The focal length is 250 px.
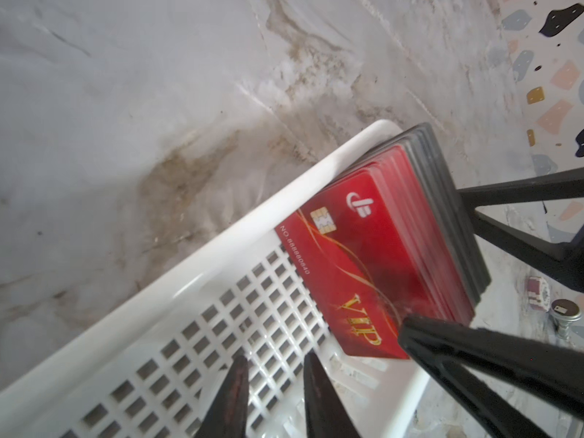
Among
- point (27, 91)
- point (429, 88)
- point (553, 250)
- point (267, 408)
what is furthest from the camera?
point (429, 88)

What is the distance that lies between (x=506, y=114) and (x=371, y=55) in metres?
0.263

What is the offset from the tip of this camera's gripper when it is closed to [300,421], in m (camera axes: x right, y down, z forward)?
(0.010, 0.041, 0.027)

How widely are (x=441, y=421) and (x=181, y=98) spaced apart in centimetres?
26.2

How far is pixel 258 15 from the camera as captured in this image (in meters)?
0.137

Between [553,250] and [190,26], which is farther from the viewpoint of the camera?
[553,250]

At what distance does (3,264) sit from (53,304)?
18mm

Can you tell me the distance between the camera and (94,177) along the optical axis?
8.5cm

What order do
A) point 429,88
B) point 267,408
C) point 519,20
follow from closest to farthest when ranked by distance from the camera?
point 267,408 → point 429,88 → point 519,20

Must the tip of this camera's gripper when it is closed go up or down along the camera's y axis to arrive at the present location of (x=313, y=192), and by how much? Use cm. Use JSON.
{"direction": "up", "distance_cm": 6.3}

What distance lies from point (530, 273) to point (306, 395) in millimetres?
379

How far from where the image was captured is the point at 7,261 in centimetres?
6.9

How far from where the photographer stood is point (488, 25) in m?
0.344

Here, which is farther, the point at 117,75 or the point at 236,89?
the point at 236,89

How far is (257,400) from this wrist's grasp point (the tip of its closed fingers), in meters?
0.030

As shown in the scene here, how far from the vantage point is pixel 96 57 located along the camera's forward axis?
0.091m

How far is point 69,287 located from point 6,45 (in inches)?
3.06

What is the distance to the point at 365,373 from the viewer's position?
12.6 cm

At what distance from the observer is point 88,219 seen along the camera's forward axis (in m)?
0.082

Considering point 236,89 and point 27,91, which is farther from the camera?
point 236,89

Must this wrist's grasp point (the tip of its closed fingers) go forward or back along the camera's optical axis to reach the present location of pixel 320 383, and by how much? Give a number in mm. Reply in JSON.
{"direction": "back", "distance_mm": 19}

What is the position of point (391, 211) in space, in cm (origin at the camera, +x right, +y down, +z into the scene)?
(3.5, -0.2, 9.1)

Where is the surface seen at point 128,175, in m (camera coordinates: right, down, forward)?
(-0.063, -0.016, 0.091)

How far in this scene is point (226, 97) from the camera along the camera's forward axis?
119mm

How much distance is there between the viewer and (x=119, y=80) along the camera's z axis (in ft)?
0.308

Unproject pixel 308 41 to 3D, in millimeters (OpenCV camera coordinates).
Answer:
(9, -103, 156)

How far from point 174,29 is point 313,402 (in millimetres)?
147
